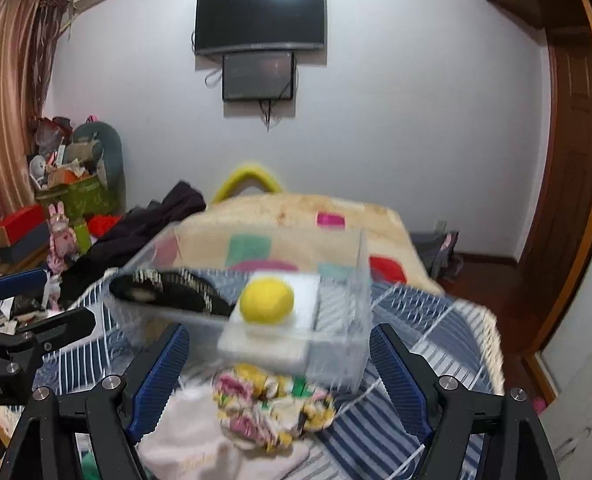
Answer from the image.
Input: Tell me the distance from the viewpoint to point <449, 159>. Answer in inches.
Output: 58.1 in
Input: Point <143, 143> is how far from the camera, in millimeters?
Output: 1483 mm
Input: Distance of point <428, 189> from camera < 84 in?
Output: Yes
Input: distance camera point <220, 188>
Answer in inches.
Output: 63.6 in
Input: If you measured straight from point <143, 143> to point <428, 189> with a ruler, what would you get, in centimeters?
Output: 184.8 cm
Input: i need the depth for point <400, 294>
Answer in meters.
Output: 0.306 m
